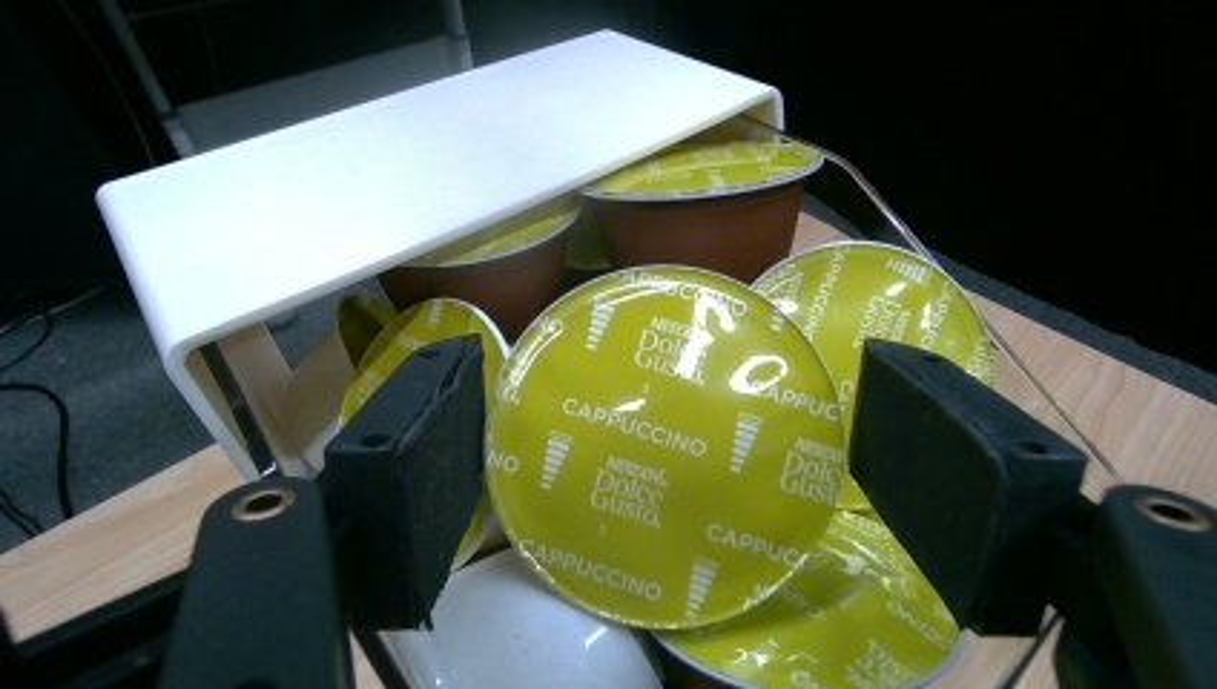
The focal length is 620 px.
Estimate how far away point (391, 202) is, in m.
0.117
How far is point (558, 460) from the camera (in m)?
0.081
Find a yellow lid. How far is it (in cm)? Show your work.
Pixel: (664, 434)
Opposite edges: (667, 268), (667, 627)
Size in the image = 627 - 268 = 359 px
True size ≈ 4.6 cm
Distance from the camera = focal length * true size / size in the image = 620 * 4.6 / 359 = 7.9 cm
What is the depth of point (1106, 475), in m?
0.358
